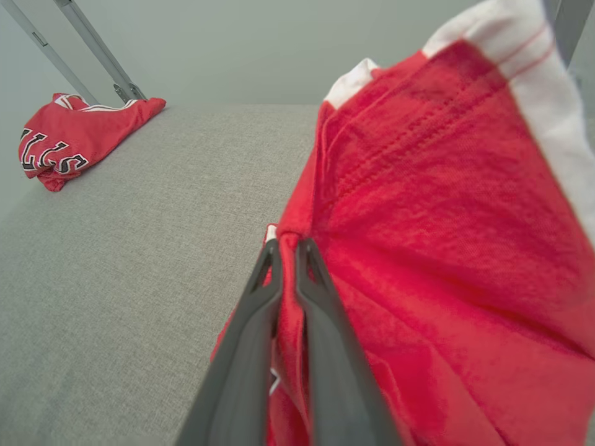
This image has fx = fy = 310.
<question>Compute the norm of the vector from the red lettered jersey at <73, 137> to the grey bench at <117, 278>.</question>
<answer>0.255 meters</answer>
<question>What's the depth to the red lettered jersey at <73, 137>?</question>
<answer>0.391 meters</answer>
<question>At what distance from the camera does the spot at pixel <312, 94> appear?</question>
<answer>0.663 meters</answer>
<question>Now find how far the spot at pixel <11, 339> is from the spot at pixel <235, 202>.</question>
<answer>0.246 meters</answer>
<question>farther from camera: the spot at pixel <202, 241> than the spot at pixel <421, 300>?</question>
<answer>Yes</answer>
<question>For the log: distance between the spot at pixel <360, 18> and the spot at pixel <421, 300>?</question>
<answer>0.539 meters</answer>
